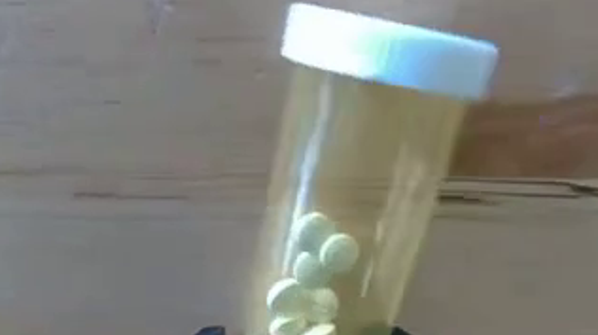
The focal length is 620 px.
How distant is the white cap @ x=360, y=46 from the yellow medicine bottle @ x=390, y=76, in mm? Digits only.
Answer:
6
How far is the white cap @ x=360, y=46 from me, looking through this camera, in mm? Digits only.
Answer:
83
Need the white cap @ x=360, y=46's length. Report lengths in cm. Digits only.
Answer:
3.1
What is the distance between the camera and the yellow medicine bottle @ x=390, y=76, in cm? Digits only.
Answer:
8.4
